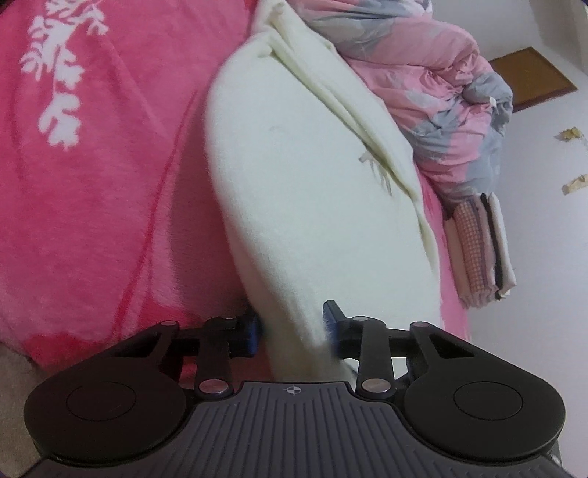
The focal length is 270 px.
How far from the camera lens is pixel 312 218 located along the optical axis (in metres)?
0.215

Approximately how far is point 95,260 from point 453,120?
79.1 centimetres

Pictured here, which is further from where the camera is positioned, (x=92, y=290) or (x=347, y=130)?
(x=347, y=130)

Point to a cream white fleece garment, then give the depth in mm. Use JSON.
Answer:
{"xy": [301, 191], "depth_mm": 215}

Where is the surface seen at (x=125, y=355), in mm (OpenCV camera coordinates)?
(-56, 37, 73)

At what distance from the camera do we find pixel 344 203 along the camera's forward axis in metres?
0.264

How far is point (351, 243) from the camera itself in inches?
9.84

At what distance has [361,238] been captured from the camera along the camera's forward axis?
269mm

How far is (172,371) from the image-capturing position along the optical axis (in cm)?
7.5

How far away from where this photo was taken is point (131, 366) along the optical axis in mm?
63

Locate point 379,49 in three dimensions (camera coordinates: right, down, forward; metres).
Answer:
(0.177, -0.409, 0.458)

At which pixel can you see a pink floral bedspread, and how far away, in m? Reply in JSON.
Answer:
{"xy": [92, 184], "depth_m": 0.102}

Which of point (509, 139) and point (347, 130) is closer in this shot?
point (347, 130)

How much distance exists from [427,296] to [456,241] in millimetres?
465

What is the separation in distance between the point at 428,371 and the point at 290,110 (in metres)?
0.246

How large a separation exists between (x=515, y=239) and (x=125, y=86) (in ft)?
6.309

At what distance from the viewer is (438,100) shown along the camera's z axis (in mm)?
538

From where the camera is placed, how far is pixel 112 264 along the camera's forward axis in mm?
106

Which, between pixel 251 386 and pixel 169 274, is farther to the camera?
pixel 169 274
